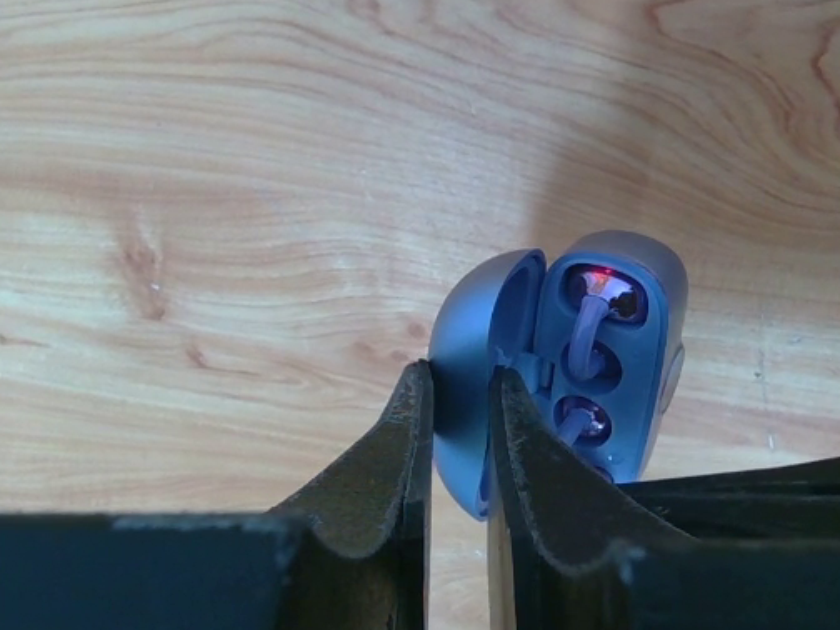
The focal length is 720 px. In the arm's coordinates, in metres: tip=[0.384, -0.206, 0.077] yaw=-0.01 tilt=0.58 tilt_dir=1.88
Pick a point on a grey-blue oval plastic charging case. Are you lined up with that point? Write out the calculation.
Grey-blue oval plastic charging case: pixel (504, 322)
Going straight down, the gripper lands at: (509, 287)
Gap right in the picture ≈ 0.008 m
Gap up in the picture ≈ 0.016 m (measured in the arm's xy plane; from this camera angle, the point appears below the landing spot)
Picture right, in the arm's axes = (cos(yaw), sin(yaw)) = (cos(-0.01), sin(-0.01)) = (1.000, -0.010)
Picture up, in the arm's axes = (-sin(yaw), cos(yaw)) = (0.010, 1.000)
Move = gap right × picture right + gap up × picture up = 0.008 × (1.000, -0.010) + 0.016 × (0.010, 1.000) = (0.008, 0.016) m
New position = tip + move = (0.384, -0.206) + (0.008, 0.016) = (0.392, -0.190) m
Length of the move = √(0.008² + 0.016²) = 0.018 m
Lined up (within 0.02 m)? 0.018 < 0.02, so yes
